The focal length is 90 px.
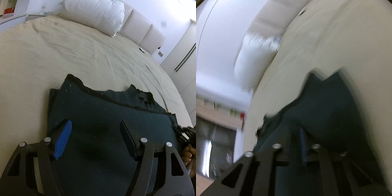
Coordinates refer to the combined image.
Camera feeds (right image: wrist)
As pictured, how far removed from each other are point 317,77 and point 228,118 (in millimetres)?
2452

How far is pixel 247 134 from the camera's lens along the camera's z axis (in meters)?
0.66

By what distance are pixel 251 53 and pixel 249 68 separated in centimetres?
15.5

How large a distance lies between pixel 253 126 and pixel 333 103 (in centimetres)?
48.6

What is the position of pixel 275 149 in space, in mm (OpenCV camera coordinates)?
(-17, 45, 72)

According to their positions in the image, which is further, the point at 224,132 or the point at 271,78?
the point at 224,132

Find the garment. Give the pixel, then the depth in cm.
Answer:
[326, 108], 11.0 cm

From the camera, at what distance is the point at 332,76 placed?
0.12 m

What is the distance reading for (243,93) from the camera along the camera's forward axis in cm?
184.9

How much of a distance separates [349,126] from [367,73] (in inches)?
2.32

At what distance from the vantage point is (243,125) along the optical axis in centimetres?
203.5

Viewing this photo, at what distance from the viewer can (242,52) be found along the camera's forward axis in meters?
0.81

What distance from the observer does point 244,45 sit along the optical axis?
0.78 meters

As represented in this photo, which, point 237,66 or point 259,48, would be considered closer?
point 259,48

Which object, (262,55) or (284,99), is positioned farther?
(262,55)

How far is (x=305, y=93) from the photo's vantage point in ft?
0.52

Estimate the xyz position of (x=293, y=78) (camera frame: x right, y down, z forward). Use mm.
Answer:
(-1, -49, 229)

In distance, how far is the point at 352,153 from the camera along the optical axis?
61 millimetres
